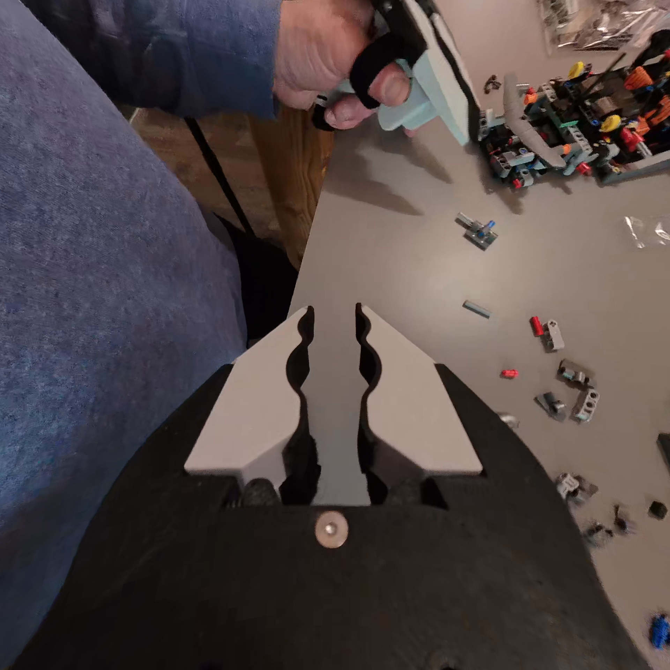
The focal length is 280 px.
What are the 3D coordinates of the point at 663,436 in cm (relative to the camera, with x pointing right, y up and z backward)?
(23.1, -7.1, -19.8)

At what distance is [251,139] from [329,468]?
1941mm

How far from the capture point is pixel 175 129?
5.452 feet

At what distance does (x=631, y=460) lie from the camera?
0.198 metres

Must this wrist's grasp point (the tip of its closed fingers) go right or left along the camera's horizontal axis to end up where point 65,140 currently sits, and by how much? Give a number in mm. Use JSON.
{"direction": "left", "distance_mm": 122}

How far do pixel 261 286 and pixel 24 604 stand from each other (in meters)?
0.296

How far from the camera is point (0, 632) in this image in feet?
0.378

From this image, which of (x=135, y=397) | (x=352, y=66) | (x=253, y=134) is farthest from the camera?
(x=253, y=134)

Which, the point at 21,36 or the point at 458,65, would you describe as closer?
the point at 21,36

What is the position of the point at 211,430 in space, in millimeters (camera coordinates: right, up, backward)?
(-31, -24, -71)

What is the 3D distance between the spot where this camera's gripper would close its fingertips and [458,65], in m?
0.235

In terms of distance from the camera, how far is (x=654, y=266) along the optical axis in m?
0.238

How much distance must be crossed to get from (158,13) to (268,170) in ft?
2.025

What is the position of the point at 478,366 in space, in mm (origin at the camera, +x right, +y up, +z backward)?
(112, -25, -221)

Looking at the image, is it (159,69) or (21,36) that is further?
(159,69)

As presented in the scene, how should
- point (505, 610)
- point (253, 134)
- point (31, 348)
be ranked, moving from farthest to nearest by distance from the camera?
1. point (253, 134)
2. point (31, 348)
3. point (505, 610)

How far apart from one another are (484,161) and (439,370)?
0.282m

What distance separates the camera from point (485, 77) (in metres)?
0.306

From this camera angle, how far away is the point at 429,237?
0.835 ft

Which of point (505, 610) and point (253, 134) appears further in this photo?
point (253, 134)

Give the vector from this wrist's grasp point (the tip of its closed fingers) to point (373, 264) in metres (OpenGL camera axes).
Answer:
(0.034, 0.047, -0.096)

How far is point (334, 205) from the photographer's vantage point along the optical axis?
0.268m

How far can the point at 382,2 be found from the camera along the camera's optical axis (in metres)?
0.184

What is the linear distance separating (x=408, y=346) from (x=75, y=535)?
175 mm

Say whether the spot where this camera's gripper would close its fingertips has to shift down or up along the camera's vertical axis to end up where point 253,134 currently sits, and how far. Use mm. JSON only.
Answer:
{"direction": "up", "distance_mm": 485}

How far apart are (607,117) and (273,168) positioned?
725 millimetres

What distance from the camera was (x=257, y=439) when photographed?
69 mm
